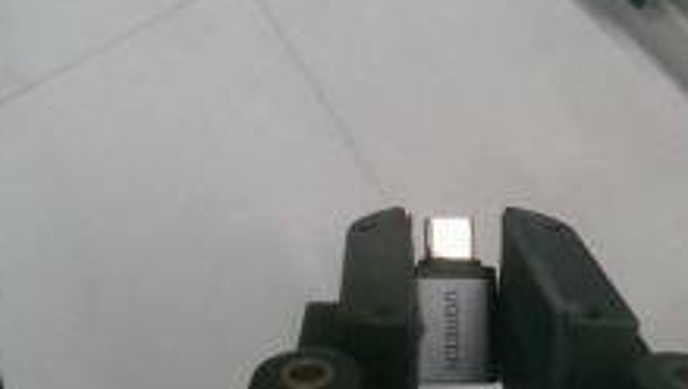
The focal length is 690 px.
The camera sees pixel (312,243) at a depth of 0.176 metres.
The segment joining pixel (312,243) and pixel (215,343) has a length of 0.035 metres.
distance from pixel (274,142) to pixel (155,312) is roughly 0.055 metres
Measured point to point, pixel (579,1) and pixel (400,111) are 0.061 metres apart.
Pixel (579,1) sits 0.193 metres from the camera.
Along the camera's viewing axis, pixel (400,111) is 0.189 metres out.
